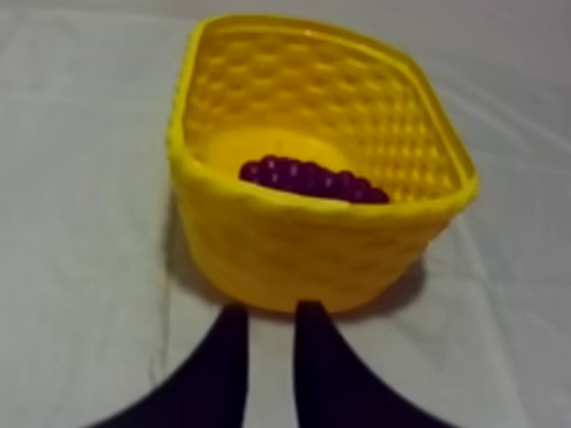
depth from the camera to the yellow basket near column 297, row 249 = 26.0 cm.
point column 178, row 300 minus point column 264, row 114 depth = -13.0 cm.
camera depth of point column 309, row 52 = 40.6 cm.
